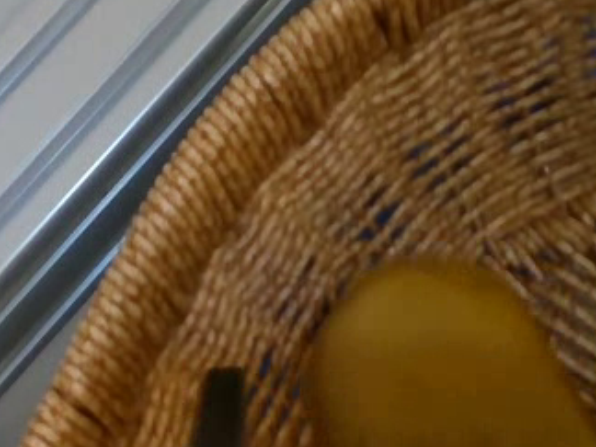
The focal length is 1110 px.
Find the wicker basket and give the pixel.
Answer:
[232, 212]

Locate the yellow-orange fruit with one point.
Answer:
(466,433)

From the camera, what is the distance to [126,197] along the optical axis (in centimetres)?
35.1

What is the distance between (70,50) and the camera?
1.160ft

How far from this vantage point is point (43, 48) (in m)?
0.357

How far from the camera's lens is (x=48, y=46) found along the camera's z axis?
35.7 centimetres

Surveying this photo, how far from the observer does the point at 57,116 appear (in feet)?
1.134

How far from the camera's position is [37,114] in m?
0.348

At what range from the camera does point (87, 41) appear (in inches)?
13.93
